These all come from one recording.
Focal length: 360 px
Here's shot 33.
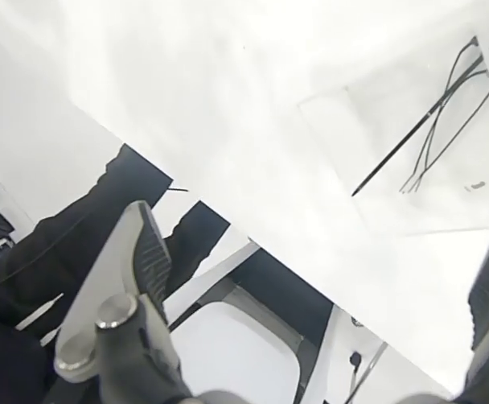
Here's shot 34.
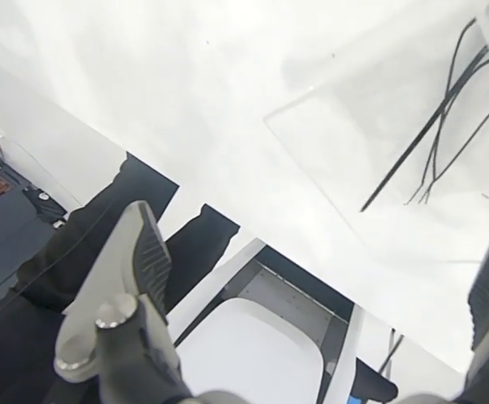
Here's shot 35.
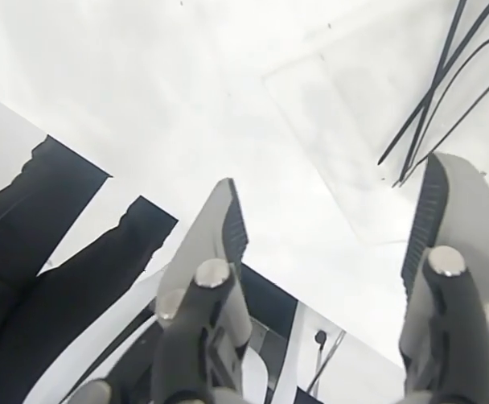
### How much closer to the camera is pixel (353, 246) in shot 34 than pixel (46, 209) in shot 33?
316.0 cm

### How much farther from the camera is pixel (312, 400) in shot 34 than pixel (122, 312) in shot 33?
29.0 cm

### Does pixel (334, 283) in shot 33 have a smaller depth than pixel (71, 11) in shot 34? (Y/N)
N

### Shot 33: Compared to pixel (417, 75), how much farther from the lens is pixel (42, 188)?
297.0 cm

